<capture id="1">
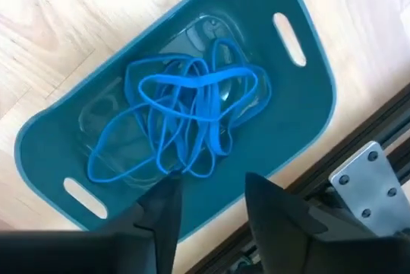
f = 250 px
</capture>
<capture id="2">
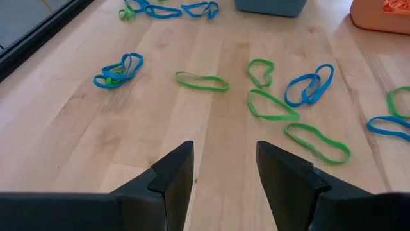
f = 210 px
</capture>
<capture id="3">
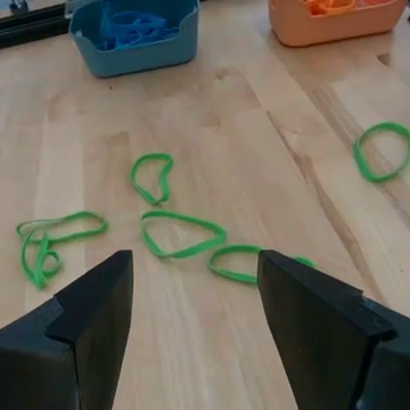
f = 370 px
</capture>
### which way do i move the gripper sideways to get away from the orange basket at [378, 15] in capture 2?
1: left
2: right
1

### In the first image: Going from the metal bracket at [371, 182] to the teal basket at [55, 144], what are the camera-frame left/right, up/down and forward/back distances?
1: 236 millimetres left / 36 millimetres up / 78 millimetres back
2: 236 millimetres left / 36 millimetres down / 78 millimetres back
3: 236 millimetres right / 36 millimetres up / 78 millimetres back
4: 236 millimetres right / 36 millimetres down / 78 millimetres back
1

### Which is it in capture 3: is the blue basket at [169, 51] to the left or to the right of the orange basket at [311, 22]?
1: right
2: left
2

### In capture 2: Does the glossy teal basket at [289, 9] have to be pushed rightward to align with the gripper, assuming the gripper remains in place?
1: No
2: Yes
1

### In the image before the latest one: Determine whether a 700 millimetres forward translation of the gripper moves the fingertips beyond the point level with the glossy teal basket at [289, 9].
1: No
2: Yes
2

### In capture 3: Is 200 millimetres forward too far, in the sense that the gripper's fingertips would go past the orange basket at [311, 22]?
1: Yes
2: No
2

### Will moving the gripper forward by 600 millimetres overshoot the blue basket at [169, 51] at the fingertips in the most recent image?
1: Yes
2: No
1

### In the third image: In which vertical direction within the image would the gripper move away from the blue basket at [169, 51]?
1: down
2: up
1

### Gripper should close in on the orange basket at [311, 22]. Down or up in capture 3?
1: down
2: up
2

